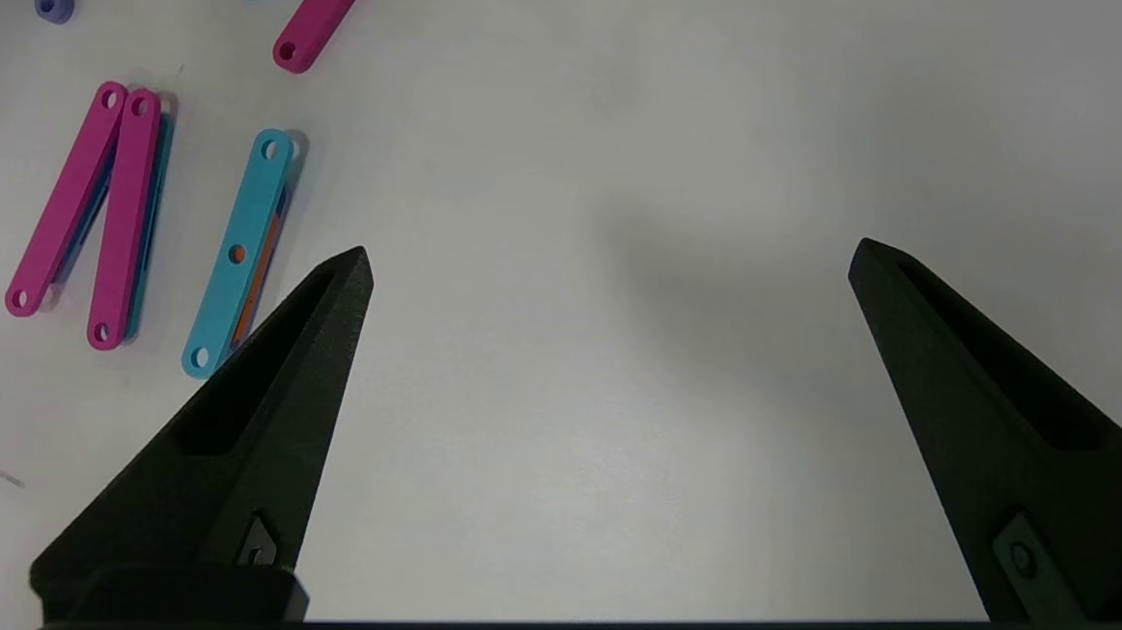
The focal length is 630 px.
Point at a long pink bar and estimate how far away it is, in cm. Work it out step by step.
Location: (70, 197)
Opposite edges: (18, 315), (121, 85)
Apparent span = sqrt((121 - 18)**2 + (315 - 85)**2) = 252 px
Actual span ~ 13.0 cm
Depth = focal length * actual span / apparent span = 630 * 13.0 / 252 = 32.5 cm
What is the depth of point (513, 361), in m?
0.259
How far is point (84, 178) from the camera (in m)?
0.311
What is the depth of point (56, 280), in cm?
32.7
